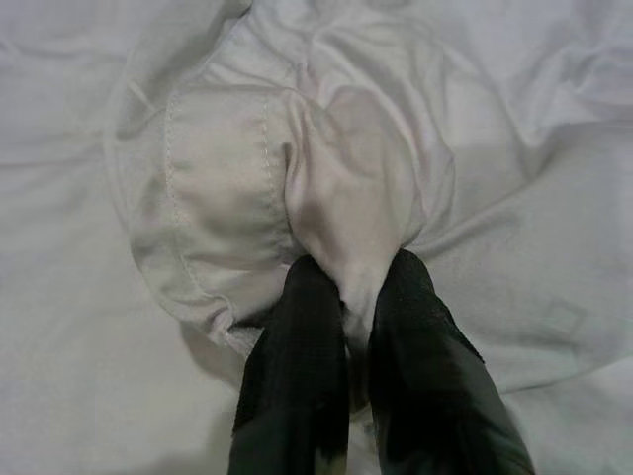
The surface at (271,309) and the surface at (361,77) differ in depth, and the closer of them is the surface at (271,309).
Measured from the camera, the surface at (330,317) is 2.5 inches away.
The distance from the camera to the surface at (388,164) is 3.6 inches.
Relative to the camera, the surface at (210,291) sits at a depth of 3.7 inches.
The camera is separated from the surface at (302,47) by 5.1 inches.
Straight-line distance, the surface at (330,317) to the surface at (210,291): 1.6 inches.
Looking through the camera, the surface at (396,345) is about 2.4 inches away.
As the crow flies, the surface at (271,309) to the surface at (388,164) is 1.7 inches.
